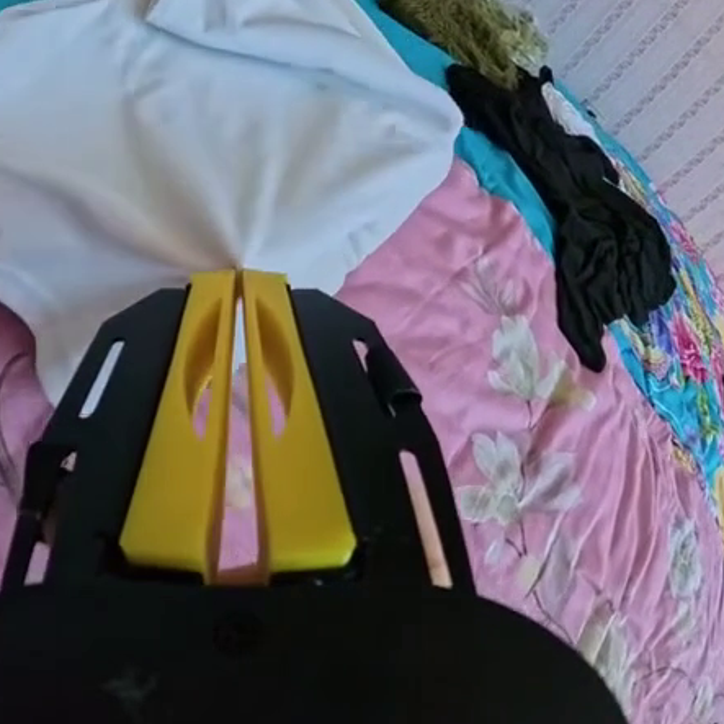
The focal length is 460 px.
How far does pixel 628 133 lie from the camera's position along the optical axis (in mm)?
1586

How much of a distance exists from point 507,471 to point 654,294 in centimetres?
70.7

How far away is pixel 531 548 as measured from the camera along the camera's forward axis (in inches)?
18.69

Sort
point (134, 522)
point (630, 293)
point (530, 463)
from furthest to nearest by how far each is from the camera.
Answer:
point (630, 293) > point (530, 463) > point (134, 522)

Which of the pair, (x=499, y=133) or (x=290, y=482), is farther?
(x=499, y=133)

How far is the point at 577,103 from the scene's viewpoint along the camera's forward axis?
1.551 metres

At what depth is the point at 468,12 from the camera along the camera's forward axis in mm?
980

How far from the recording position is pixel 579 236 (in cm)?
78.2

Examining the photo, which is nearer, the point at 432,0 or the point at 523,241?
the point at 523,241

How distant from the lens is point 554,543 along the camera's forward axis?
19.59 inches

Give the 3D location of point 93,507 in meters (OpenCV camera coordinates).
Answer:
(-0.039, 0.024, 0.060)

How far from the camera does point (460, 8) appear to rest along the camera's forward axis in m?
0.969

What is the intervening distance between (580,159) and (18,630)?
1205 millimetres

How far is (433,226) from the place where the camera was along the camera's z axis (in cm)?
54.6

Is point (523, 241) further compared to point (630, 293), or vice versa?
point (630, 293)

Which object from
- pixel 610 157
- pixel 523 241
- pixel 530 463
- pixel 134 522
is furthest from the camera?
pixel 610 157

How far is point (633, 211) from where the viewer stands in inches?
37.82

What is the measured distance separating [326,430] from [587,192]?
105.8cm

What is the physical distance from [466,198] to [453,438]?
0.351 metres

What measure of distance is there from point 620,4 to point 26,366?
2.063 meters

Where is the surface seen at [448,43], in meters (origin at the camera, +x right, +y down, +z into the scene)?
(0.247, -0.730, 0.932)

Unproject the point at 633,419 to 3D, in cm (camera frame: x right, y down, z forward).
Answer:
(42.3, 10.0, 67.5)

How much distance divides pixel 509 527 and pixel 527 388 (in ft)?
0.538
